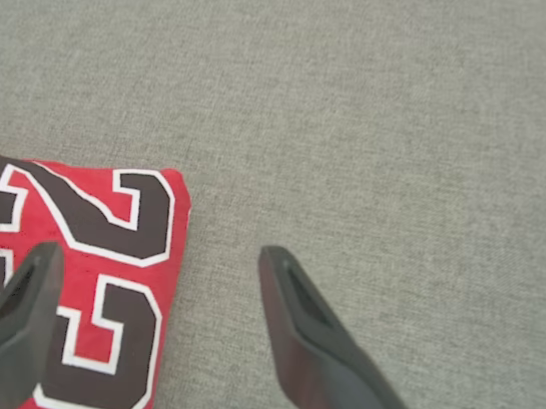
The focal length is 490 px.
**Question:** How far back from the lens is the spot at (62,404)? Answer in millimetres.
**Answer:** 130 mm

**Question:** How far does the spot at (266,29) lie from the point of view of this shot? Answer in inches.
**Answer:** 10.9 in

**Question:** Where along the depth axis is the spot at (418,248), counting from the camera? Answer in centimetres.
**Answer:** 20.8 cm

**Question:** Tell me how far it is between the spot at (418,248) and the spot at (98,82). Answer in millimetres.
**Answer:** 171 mm

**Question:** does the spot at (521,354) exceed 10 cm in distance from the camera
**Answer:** Yes

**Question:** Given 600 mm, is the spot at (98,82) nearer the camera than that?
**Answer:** Yes

